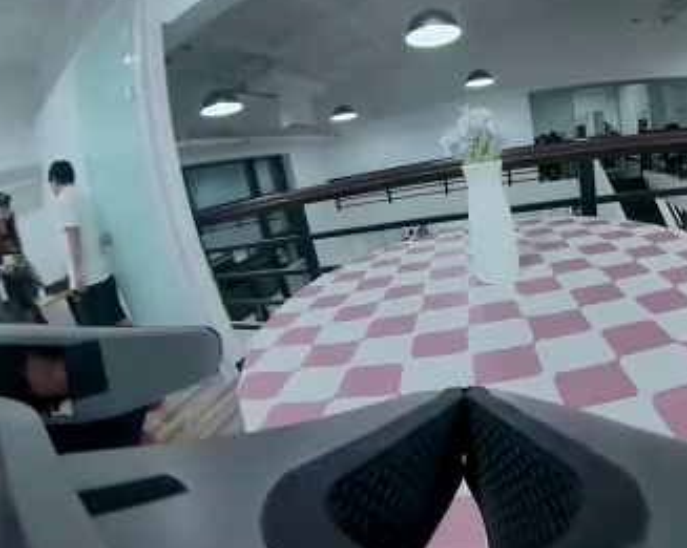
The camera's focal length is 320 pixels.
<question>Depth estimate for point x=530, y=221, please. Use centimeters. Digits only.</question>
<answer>85.7</answer>
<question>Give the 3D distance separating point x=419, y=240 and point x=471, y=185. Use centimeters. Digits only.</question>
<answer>46.2</answer>
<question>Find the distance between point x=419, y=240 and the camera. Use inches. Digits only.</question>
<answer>38.7</answer>
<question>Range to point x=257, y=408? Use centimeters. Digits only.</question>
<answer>43.9</answer>
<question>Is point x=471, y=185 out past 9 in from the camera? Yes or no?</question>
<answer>yes</answer>
